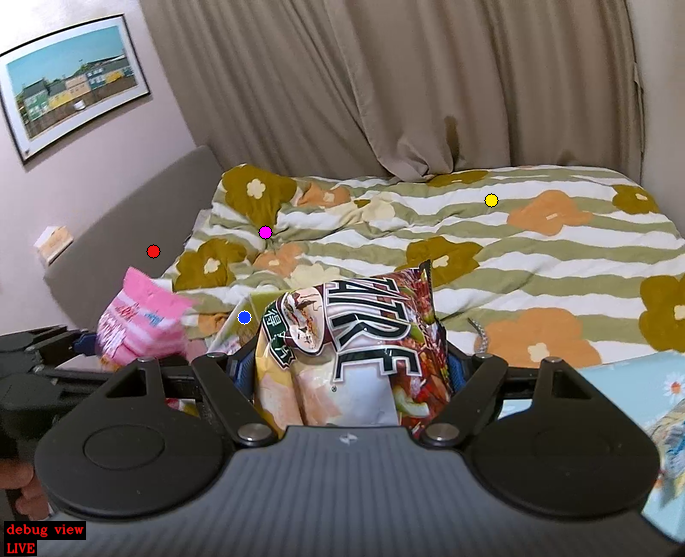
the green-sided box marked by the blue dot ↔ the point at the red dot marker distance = 96.6 cm
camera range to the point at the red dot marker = 113.6 cm
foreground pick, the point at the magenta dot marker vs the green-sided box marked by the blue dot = the green-sided box marked by the blue dot
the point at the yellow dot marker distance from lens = 96.8 cm
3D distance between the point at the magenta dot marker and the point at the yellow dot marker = 83.0 cm
